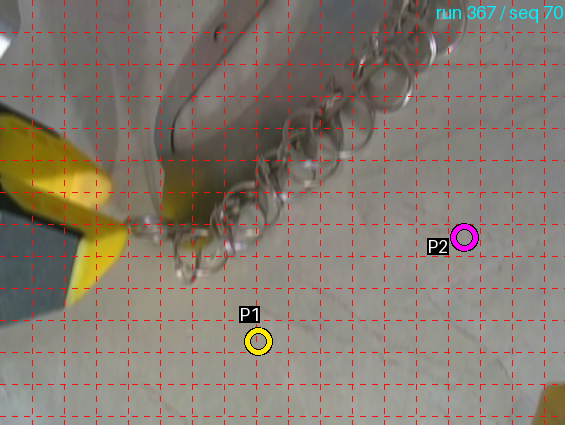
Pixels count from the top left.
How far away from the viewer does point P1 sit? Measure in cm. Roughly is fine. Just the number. 23
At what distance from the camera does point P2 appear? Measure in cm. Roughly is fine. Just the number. 18
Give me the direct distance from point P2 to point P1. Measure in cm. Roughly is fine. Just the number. 9
